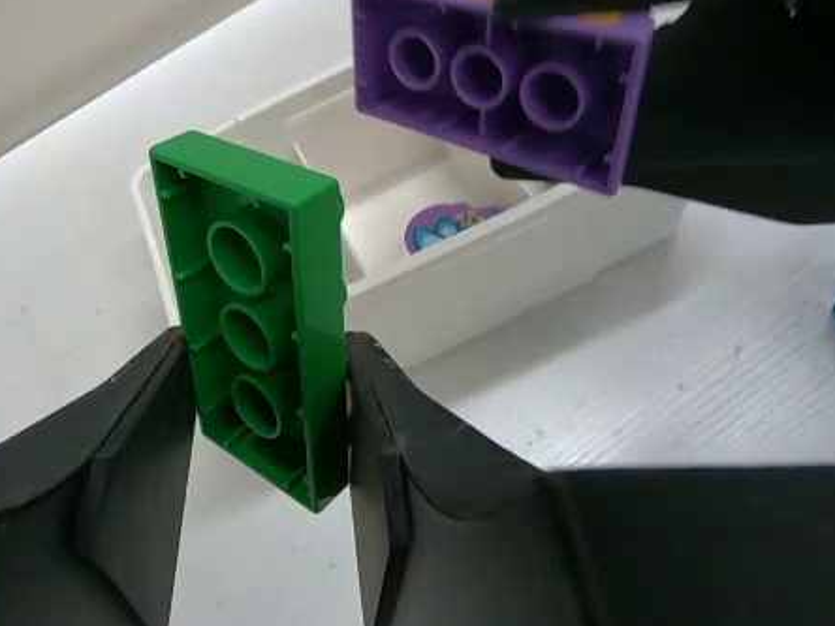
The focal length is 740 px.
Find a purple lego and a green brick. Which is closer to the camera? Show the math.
Purple lego: at (535, 94), depth ≈ 14.3 cm
Green brick: at (251, 219), depth ≈ 11.2 cm
Comparison: 11.2 < 14.3
Closer: green brick
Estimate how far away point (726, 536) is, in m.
0.03
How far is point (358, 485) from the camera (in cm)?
12.9
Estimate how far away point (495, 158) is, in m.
0.16
